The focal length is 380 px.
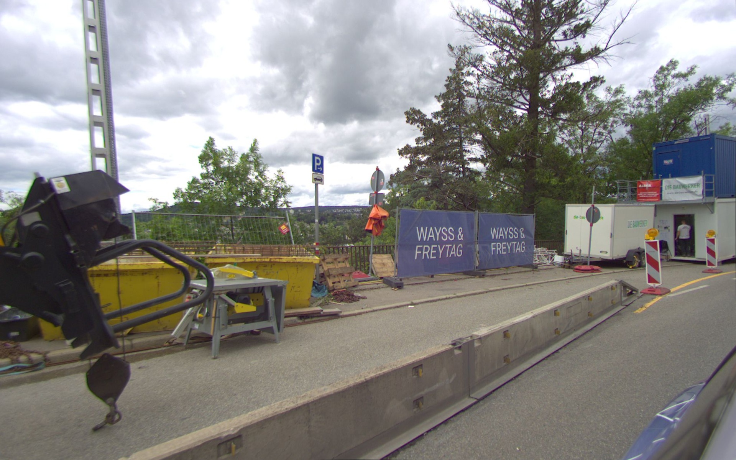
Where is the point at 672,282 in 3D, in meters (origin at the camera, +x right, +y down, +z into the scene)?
(8.67, 1.53, 10.64)

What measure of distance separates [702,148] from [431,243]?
15.8 m

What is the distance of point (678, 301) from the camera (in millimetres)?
7968

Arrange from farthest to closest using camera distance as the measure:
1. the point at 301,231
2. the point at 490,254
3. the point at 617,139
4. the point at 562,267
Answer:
the point at 617,139, the point at 562,267, the point at 490,254, the point at 301,231

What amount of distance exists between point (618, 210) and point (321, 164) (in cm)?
1201

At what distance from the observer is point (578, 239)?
15525 mm

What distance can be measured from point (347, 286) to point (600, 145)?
23.2 m

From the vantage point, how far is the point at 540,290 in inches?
372

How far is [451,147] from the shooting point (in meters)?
20.4

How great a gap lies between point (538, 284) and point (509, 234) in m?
2.72

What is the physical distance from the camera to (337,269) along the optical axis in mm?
8888

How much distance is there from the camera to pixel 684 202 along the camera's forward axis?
715 inches

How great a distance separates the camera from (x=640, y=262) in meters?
15.1

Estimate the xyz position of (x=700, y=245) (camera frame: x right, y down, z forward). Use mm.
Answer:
(15648, 878, 17631)

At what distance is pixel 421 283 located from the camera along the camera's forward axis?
33.5 ft

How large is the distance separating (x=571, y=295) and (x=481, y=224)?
392 centimetres

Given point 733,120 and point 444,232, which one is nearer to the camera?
point 444,232

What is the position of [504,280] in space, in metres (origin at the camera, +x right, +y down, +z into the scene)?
(4.10, 1.53, 11.02)

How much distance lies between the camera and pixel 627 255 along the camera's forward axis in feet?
49.4

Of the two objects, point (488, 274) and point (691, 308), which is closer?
point (691, 308)

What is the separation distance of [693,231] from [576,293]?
16029 mm

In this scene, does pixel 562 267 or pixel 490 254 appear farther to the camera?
pixel 562 267

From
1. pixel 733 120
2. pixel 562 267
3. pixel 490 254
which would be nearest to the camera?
pixel 490 254
